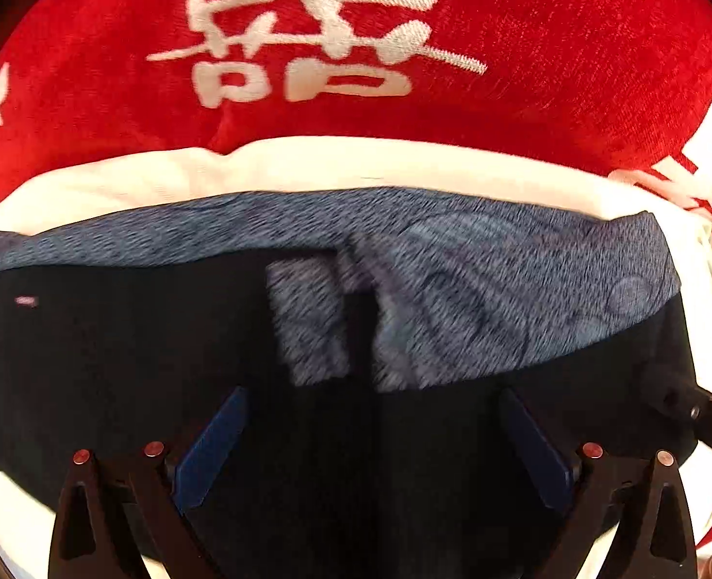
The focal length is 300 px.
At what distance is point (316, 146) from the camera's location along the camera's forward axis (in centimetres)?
16.9

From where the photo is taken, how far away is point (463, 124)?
162 mm

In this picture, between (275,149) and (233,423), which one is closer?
(233,423)

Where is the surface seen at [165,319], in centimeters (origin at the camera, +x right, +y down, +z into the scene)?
(-10.1, 1.5, 13.5)

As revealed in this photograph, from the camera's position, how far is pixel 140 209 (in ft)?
0.539

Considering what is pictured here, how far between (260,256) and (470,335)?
0.338 ft

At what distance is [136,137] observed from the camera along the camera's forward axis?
0.173 m

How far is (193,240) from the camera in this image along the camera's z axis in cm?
15.0

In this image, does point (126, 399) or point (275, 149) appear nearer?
point (126, 399)

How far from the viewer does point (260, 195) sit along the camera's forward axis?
15.4 cm

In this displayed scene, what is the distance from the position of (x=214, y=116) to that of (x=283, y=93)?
0.057 m

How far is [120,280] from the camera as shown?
0.483 feet

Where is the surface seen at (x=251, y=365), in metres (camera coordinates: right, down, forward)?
(-0.046, 0.033, 0.123)

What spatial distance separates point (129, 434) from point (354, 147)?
0.209 metres

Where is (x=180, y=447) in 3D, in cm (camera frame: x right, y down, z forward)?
(-5.1, 4.5, 6.7)

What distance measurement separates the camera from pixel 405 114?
162 mm

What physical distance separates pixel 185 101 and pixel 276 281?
16.5cm

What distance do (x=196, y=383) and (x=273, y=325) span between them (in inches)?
1.87

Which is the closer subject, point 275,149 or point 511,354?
point 511,354

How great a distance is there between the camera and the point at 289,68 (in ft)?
0.457

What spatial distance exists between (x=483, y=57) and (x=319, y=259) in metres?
0.147
